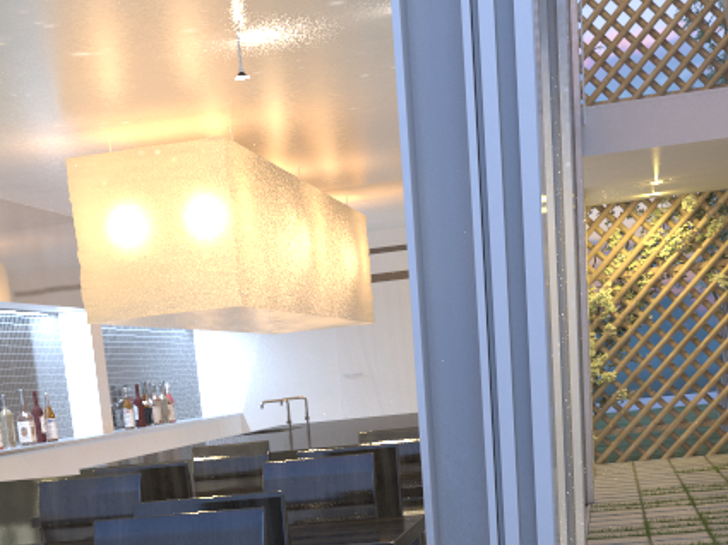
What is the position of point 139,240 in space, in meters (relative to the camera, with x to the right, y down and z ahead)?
(-0.60, -0.08, 3.99)

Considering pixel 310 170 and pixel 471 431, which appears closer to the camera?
pixel 471 431

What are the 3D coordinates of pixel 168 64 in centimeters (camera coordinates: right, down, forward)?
(-43, -42, 340)

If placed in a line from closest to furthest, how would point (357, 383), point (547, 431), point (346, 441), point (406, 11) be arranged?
point (547, 431)
point (406, 11)
point (346, 441)
point (357, 383)

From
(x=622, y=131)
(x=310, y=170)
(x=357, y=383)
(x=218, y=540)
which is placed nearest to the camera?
(x=218, y=540)

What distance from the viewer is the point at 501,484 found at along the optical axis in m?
1.79

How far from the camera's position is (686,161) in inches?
242

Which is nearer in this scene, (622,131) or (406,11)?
(406,11)

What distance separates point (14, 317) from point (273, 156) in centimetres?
120

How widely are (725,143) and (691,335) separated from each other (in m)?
1.87

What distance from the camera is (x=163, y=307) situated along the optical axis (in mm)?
3971

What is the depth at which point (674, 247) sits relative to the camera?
7.49 m

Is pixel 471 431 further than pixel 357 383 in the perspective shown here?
No

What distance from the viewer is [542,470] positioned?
1.77 m

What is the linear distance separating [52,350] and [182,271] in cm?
185

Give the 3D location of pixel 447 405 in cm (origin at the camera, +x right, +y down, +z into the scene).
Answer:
(11, 16, 187)

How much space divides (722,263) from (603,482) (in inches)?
63.1

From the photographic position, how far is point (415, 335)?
71.2 inches

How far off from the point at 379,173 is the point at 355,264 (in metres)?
0.45

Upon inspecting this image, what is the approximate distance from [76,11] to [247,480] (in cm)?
110

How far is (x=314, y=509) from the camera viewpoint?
7.88 ft

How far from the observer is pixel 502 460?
5.84ft

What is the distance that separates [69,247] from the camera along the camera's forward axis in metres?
5.64
